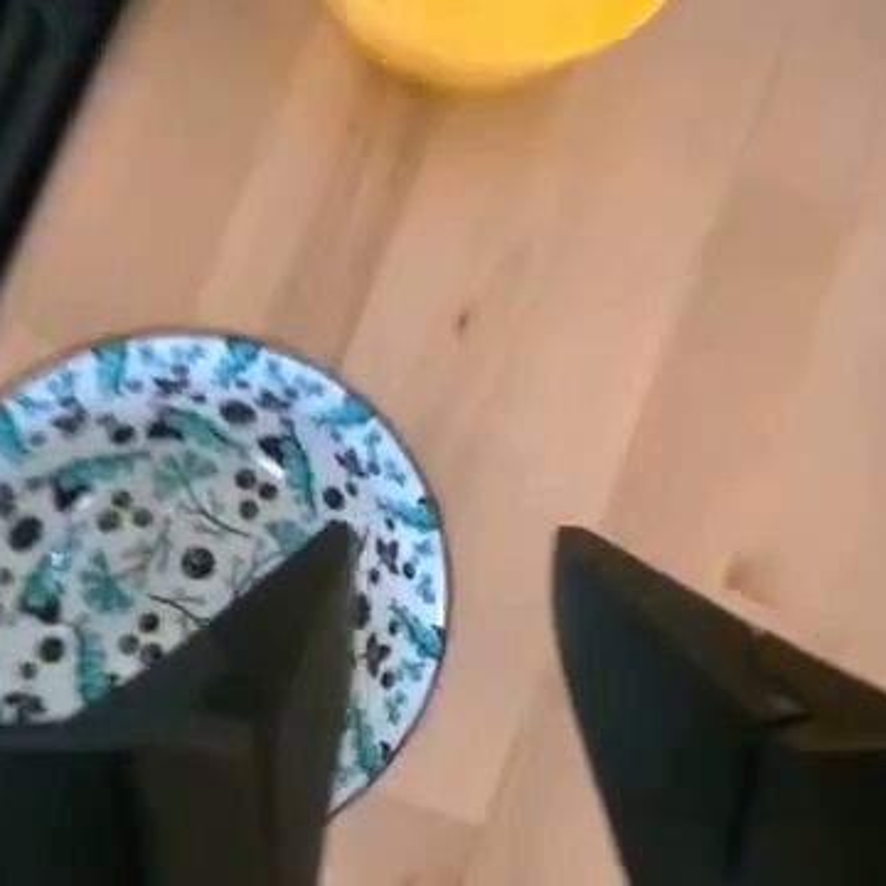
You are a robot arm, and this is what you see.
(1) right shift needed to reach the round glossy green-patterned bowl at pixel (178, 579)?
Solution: No
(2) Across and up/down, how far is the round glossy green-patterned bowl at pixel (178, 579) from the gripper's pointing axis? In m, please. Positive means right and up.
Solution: (-0.065, -0.053)
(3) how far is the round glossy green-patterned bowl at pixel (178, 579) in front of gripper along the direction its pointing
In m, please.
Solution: 0.086
